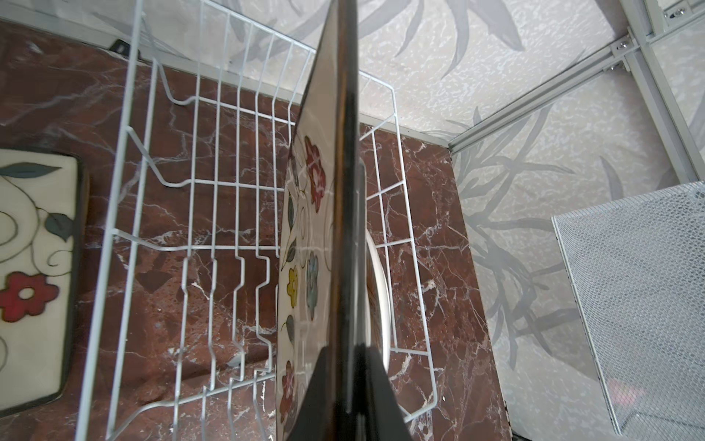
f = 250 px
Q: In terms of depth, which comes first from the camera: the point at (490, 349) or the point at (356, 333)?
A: the point at (356, 333)
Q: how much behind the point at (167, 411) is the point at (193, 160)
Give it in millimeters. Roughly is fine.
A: 69 millimeters
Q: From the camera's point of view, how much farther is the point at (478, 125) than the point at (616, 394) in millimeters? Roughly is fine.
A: 266 millimeters
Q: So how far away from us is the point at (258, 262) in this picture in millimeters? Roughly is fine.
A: 346 millimeters
